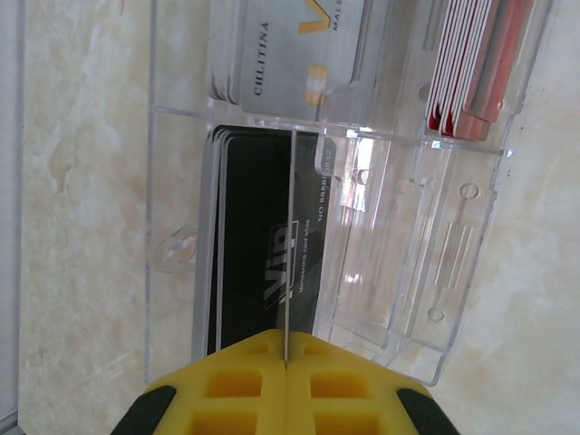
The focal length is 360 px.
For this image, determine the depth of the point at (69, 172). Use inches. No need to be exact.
12 in from the camera.
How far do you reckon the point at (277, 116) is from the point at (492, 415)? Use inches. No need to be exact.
Around 7 in.
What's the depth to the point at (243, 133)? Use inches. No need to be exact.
About 4 in from the camera.
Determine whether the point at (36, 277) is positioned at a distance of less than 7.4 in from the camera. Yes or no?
No.
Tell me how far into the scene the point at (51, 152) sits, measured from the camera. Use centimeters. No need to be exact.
About 30 cm.
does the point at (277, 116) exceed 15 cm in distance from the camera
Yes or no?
No.
